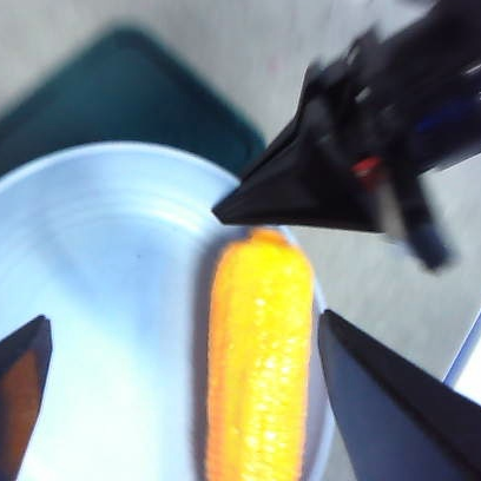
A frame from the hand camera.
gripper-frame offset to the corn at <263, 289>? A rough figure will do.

Right 3 cm, then down 6 cm, then forward 11 cm

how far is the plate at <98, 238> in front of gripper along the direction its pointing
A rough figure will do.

15 cm

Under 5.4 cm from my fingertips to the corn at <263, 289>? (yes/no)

No

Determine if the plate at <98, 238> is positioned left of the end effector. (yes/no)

Yes

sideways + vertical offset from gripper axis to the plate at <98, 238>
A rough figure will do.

Left 5 cm, then down 5 cm

